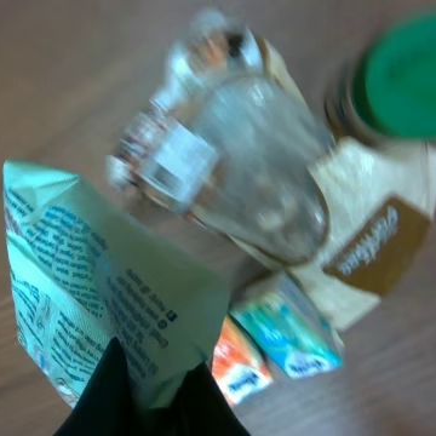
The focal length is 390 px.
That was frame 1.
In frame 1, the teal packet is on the right.
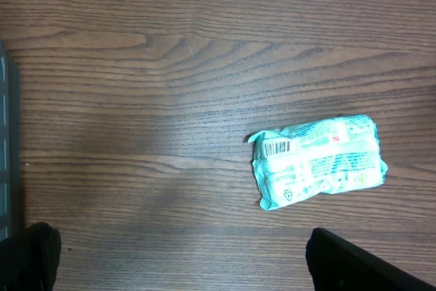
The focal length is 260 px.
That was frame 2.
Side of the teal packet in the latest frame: right.
